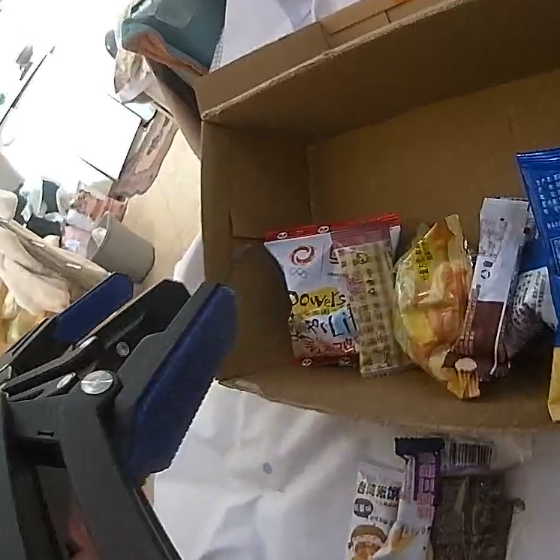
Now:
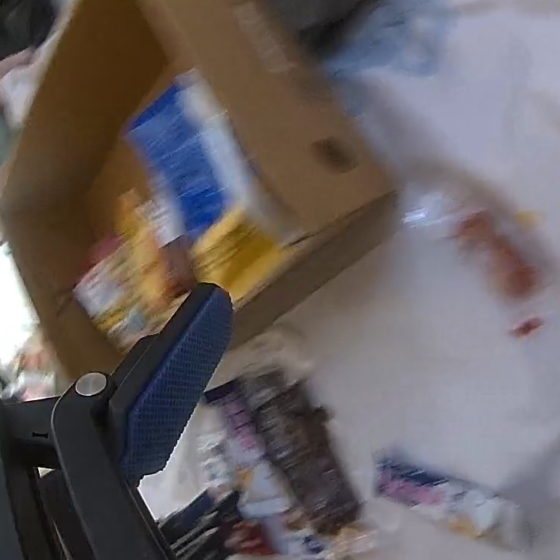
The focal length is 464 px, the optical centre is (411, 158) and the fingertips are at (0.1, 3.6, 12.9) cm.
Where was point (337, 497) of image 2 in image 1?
out of view
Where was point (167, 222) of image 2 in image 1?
[490, 276]
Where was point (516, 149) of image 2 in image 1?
out of view
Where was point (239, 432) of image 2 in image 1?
[420, 497]
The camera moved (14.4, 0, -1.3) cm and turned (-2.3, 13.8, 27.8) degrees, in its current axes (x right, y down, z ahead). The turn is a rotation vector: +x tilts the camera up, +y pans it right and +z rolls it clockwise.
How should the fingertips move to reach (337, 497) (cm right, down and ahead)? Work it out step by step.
In image 1: out of view, so can't triangulate
Estimated depth: about 20.7 cm
Right of the camera: about -4.1 cm
Down from the camera: about 19.1 cm
From the fingertips = (right, down, depth) - fingertips = (-4.1, 19.1, 20.7) - (0.1, 3.6, 12.9) = (-4.2, 15.5, 7.8) cm
Between the fingers? no
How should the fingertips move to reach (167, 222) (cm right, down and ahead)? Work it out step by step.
In image 1: (490, 276)
Lens distortion: too large to triangulate
Estimated depth: about 23.2 cm
Right of the camera: about -13.6 cm
Down from the camera: about 3.6 cm
From the fingertips = (right, down, depth) - fingertips = (-13.6, 3.6, 23.2) - (0.1, 3.6, 12.9) = (-13.7, 0.0, 10.3) cm
Between the fingers? no
